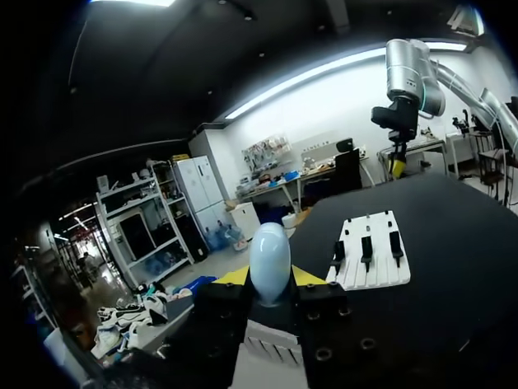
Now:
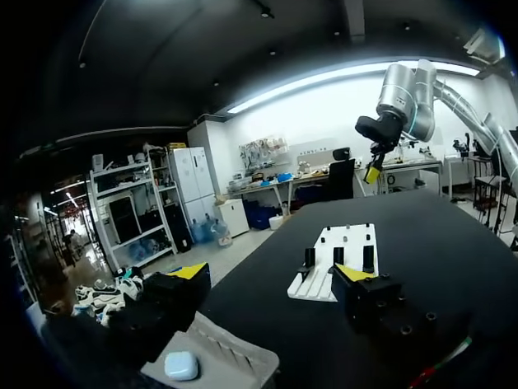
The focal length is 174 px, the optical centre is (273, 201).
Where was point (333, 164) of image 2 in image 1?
[338, 156]
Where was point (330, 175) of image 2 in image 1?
[337, 167]
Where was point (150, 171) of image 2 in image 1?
[156, 186]
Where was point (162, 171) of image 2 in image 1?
[169, 184]
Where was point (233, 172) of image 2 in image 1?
[239, 177]
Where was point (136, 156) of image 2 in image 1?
[140, 172]
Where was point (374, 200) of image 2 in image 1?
[387, 188]
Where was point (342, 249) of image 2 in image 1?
[369, 238]
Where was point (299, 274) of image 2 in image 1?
[332, 268]
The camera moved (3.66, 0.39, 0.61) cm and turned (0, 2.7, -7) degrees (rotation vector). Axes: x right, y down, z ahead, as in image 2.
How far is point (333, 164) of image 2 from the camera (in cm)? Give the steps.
In image 1: (338, 156)
Lens distortion: too large to triangulate
Estimated depth ~ 206.2 cm
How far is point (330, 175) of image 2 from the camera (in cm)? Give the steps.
In image 1: (337, 167)
Lens distortion: small
Without the rotation = (337, 167) rotated by (0, -2.7, 7) degrees = (331, 175)
Parallax in x = 331 - 330 = 1 px, too small to triangulate
Estimated depth ~ 209.3 cm
